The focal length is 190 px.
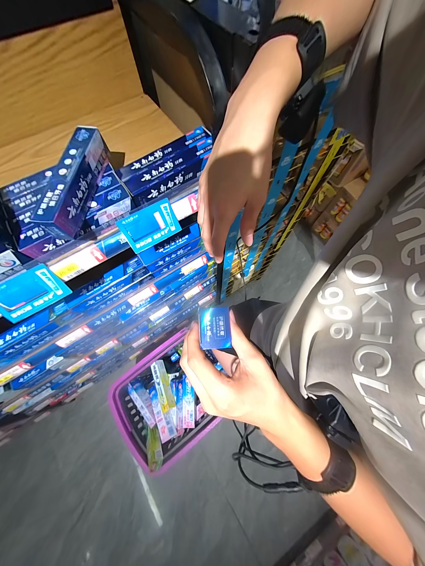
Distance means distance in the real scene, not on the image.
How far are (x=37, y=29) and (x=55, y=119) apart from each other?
137 millimetres

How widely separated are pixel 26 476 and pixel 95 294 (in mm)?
1554

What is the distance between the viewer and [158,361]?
956 millimetres

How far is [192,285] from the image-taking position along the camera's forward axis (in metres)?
0.87

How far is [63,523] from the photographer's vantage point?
1015mm

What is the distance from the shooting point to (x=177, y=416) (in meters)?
0.89

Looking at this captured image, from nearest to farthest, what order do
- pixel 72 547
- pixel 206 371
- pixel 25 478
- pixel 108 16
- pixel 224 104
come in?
pixel 206 371 → pixel 224 104 → pixel 108 16 → pixel 72 547 → pixel 25 478

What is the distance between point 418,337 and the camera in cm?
15.8

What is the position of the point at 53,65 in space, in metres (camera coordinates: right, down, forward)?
(-0.323, -0.442, 0.381)

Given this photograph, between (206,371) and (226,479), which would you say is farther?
(226,479)

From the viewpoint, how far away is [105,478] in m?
1.13

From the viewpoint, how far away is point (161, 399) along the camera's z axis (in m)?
0.86

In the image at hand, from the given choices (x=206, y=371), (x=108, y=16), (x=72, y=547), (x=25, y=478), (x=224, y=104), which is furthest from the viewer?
(x=25, y=478)

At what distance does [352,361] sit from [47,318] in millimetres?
637

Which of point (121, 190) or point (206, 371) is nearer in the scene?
point (206, 371)

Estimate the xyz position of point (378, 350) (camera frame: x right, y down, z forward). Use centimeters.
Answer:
(16.6, 6.7, 18.8)

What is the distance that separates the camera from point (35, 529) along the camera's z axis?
107.0 cm

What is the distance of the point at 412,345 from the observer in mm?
161

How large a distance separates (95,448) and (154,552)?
61.9 cm

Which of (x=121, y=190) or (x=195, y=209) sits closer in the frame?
(x=121, y=190)

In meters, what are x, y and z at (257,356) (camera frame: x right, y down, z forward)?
(0.051, 0.084, 0.214)

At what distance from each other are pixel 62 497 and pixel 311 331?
1755 mm
